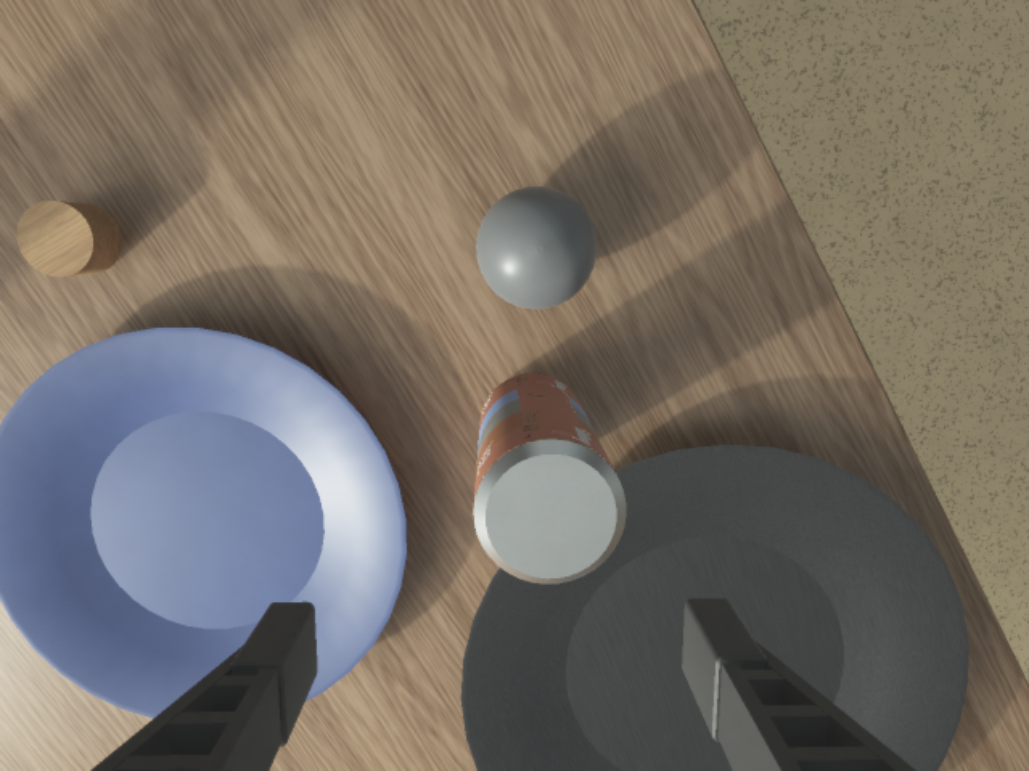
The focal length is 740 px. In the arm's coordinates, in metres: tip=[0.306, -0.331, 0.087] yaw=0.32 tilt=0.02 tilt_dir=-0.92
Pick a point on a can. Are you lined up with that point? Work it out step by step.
Can: pixel (544, 484)
Spot straight below the gripper: (498, 489)
Gap right in the image ≈ 0.015 m
Gap up in the image ≈ 0.002 m
Image right, in the arm's axes = (cos(yaw), sin(yaw)) = (cos(0.32), sin(0.32)) = (0.949, 0.315)
Image up, in the arm's axes = (-sin(yaw), cos(yaw)) = (-0.315, 0.949)
Move = gap right × image right + gap up × image up = 0.015 × (0.949, 0.315) + 0.002 × (-0.315, 0.949) = (0.014, 0.007) m
New position = tip + move = (0.306, -0.331) + (0.014, 0.007) = (0.320, -0.324) m
Length of the move = √(0.014² + 0.007²) = 0.016 m
Lined up (within 0.02 m)? 0.016 < 0.02, so yes
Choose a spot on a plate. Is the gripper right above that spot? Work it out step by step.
Plate: pixel (190, 513)
Spot straight below the gripper: (498, 489)
Gap right in the image ≈ -0.159 m
Gap up in the image ≈ -0.057 m
Image right, in the arm's axes = (cos(yaw), sin(yaw)) = (cos(0.32), sin(0.32)) = (0.949, 0.315)
Image up, in the arm's axes = (-sin(yaw), cos(yaw)) = (-0.315, 0.949)
Move = gap right × image right + gap up × image up = -0.159 × (0.949, 0.315) + (-0.057) × (-0.315, 0.949) = (-0.133, -0.104) m
New position = tip + move = (0.306, -0.331) + (-0.133, -0.104) = (0.173, -0.435) m
Length of the move = √((-0.133)² + (-0.104)²) = 0.169 m
Lined up (within 0.02 m)? 0.169 ≥ 0.02, so no
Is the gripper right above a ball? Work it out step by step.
Ball: pixel (536, 248)
Spot straight below the gripper: (498, 489)
Gap right in the image ≈ 0.017 m
Gap up in the image ≈ 0.080 m
Image right, in the arm's axes = (cos(yaw), sin(yaw)) = (cos(0.32), sin(0.32)) = (0.949, 0.315)
Image up, in the arm's axes = (-sin(yaw), cos(yaw)) = (-0.315, 0.949)
Move = gap right × image right + gap up × image up = 0.017 × (0.949, 0.315) + 0.080 × (-0.315, 0.949) = (-0.009, 0.081) m
New position = tip + move = (0.306, -0.331) + (-0.009, 0.081) = (0.297, -0.250) m
Length of the move = √((-0.009)² + 0.081²) = 0.081 m
Lined up (within 0.02 m)? 0.081 ≥ 0.02, so no
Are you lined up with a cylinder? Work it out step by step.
Cylinder: pixel (68, 238)
Spot straight below the gripper: (498, 489)
Gap right in the image ≈ -0.194 m
Gap up in the image ≈ 0.083 m
Image right, in the arm's axes = (cos(yaw), sin(yaw)) = (cos(0.32), sin(0.32)) = (0.949, 0.315)
Image up, in the arm's axes = (-sin(yaw), cos(yaw)) = (-0.315, 0.949)
Move = gap right × image right + gap up × image up = -0.194 × (0.949, 0.315) + 0.083 × (-0.315, 0.949) = (-0.210, 0.018) m
New position = tip + move = (0.306, -0.331) + (-0.210, 0.018) = (0.096, -0.313) m
Length of the move = √((-0.210)² + 0.018²) = 0.211 m
Lined up (within 0.02 m)? 0.211 ≥ 0.02, so no
